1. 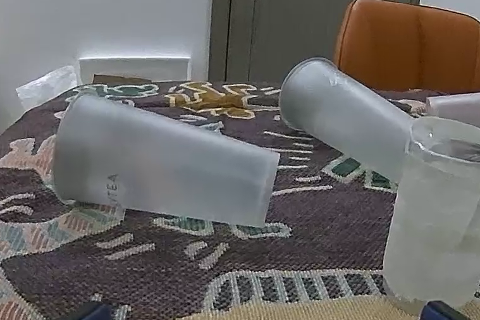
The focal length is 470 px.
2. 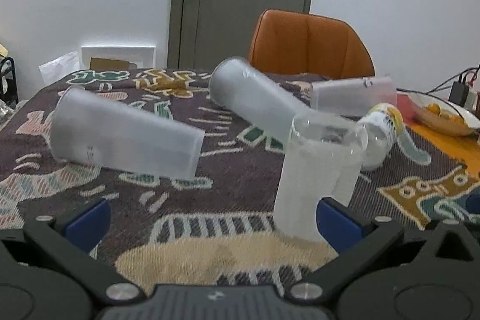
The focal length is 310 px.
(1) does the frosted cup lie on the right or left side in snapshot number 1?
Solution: left
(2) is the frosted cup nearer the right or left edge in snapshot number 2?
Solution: left
